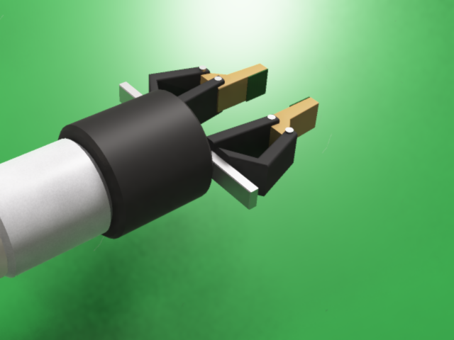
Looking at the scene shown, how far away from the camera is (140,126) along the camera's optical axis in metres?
0.409

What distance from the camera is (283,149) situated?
1.427 ft

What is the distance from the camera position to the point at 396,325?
537mm

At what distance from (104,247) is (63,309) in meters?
0.049

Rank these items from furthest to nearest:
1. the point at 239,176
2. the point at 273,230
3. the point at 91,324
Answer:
the point at 273,230 > the point at 91,324 > the point at 239,176

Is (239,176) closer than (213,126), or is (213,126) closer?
(239,176)

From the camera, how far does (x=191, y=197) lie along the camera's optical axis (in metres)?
0.434

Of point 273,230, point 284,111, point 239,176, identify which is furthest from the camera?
point 273,230

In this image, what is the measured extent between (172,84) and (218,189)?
10.0 cm

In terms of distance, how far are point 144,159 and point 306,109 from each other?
0.378 feet

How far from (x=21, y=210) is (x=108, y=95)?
8.31 inches

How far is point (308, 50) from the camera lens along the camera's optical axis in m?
0.622

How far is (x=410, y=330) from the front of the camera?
0.538 m

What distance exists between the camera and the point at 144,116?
0.414m

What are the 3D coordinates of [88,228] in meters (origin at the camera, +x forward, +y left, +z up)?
(0.397, 0.070, -0.029)

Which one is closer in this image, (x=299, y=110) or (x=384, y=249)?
(x=299, y=110)

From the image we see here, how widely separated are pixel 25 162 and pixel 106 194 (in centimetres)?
4.2

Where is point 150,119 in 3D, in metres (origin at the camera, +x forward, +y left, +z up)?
(0.413, 0.040, 0.027)

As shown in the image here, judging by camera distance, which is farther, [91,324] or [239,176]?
[91,324]

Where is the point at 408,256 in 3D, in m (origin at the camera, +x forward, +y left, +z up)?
(0.561, -0.129, -0.062)

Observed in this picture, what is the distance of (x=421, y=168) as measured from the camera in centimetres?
59.5

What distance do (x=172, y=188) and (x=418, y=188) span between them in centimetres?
24.3

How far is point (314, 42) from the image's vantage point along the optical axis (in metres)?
0.626
